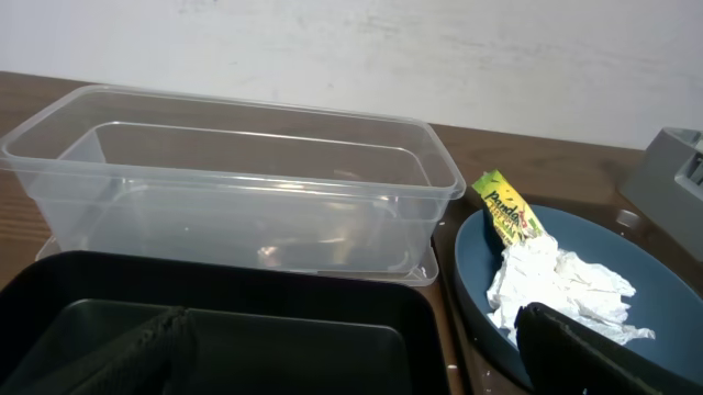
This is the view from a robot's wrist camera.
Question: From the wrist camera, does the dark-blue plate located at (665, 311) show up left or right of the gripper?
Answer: right

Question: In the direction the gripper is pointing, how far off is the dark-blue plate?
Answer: around 6.0 inches

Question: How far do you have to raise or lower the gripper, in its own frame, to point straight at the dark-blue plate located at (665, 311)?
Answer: 5.6 inches down

